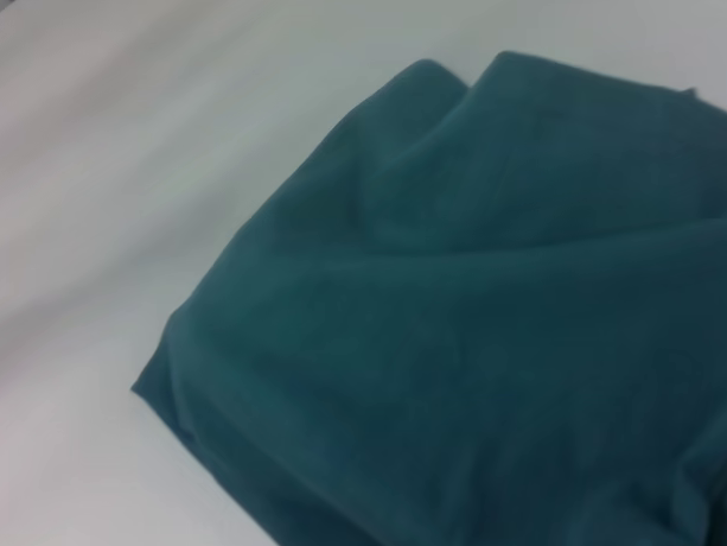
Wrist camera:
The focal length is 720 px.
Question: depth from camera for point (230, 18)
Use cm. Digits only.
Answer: 57.5

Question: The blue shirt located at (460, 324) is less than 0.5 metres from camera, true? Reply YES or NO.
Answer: YES

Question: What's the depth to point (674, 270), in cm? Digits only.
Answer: 29.0

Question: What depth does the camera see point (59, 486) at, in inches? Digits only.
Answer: 13.7

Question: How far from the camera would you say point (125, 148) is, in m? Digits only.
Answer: 0.512

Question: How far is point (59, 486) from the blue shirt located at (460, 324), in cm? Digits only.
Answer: 20.6

